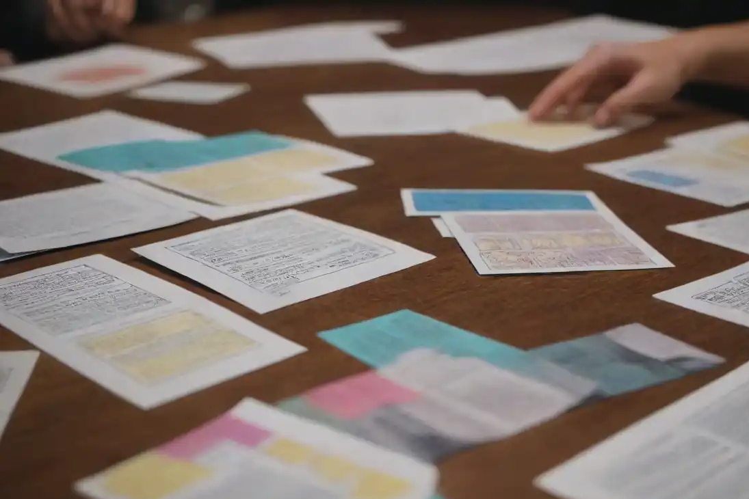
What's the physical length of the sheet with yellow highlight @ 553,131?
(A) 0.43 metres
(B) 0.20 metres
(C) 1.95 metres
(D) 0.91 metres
B
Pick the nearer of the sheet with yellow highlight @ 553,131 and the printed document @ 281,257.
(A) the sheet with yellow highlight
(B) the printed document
B
